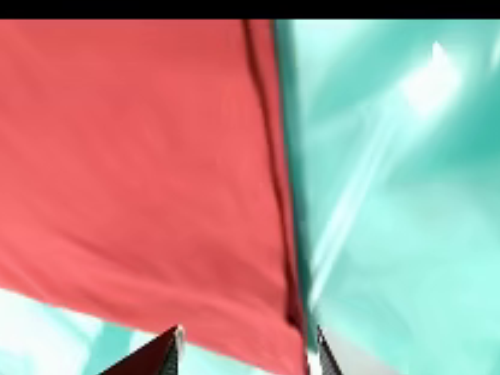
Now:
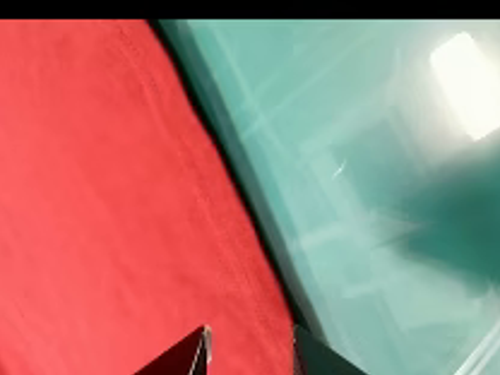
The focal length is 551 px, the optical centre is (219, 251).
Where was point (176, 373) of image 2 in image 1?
on the gripper
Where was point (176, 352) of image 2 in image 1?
on the gripper
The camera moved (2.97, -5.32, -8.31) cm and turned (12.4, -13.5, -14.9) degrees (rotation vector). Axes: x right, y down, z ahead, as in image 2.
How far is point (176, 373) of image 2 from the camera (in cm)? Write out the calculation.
In image 1: it moves with the camera, so can't triangulate
Depth by eye ≈ 13.2 cm
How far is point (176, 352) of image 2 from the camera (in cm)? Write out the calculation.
In image 1: it moves with the camera, so can't triangulate
Depth by eye ≈ 14.6 cm
